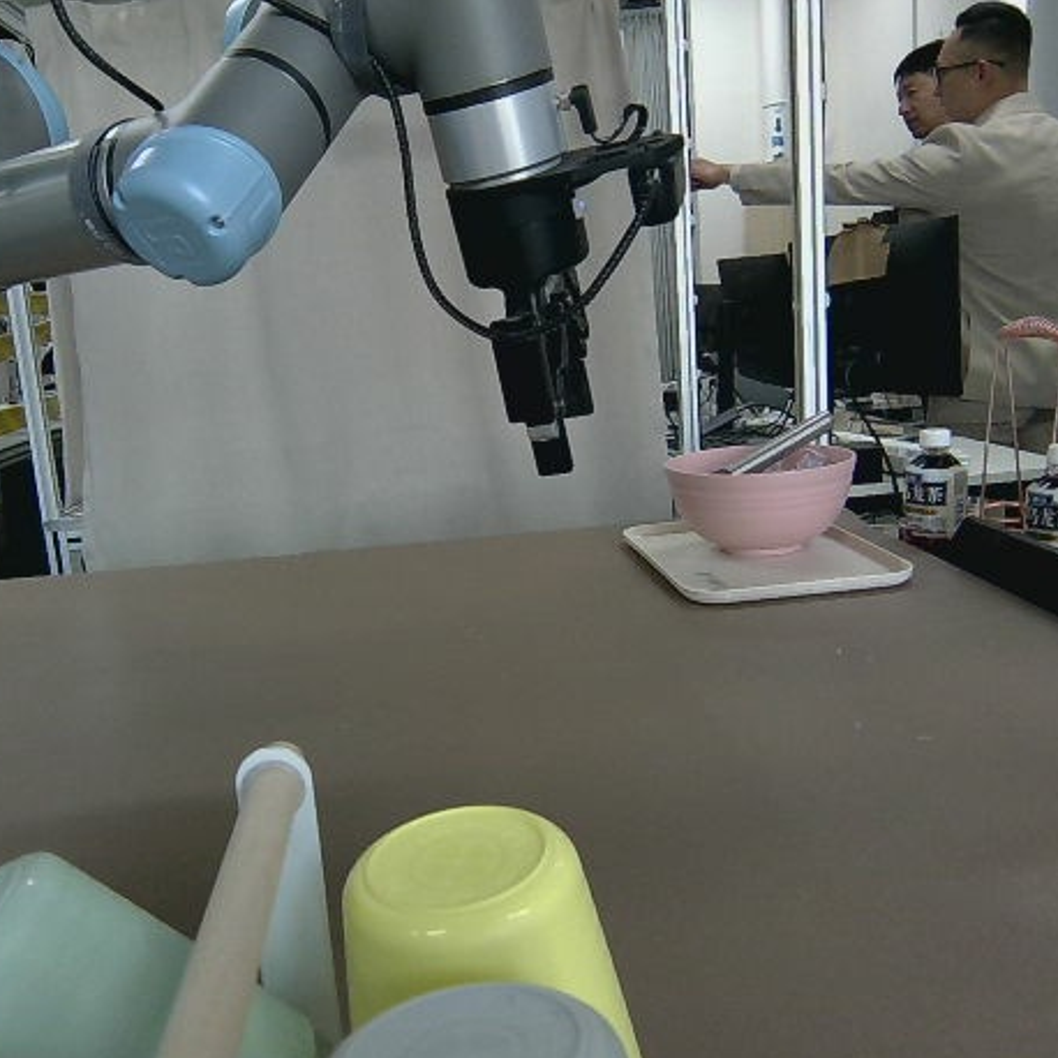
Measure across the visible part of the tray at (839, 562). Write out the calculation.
True size ≈ 25.0 cm
Edge pixels: (647, 561), (910, 568)
Size in the image = √((910 − 647)² + (568 − 561)²) = 263 px
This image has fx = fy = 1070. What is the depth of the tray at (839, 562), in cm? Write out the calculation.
Depth = focal length × true size / size in the image = 1070 × 25.0 / 263 = 101.7 cm
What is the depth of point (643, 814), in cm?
60.5
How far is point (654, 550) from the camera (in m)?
1.189
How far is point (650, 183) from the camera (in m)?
0.538
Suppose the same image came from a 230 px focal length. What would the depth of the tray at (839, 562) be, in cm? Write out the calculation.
Depth = focal length × true size / size in the image = 230 × 25.0 / 263 = 21.9 cm
